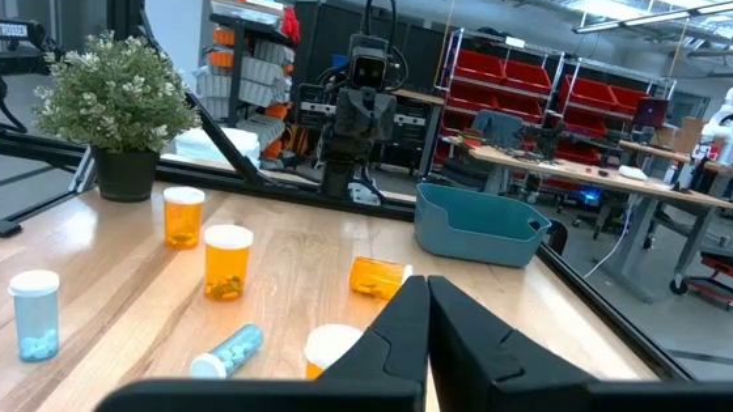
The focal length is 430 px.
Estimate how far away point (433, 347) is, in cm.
8.8
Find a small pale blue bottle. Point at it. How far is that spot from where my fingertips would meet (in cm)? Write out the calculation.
Where the fingertips would meet: at (424, 291), depth ≈ 10.9 cm
Small pale blue bottle: at (33, 287), depth ≈ 28.4 cm
Ahead = object depth - fingertip depth = 28.4 - 10.9 = 17.5 cm
Right of the fingertips ≈ -24.7 cm
Down from the fingertips ≈ 2.8 cm
Straight-line distance = √(ahead² + right² + down²) = √(17.5² + (-24.7)² + 2.8²) = 30.4 cm
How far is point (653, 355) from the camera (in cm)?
45.8
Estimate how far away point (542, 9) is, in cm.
462.9
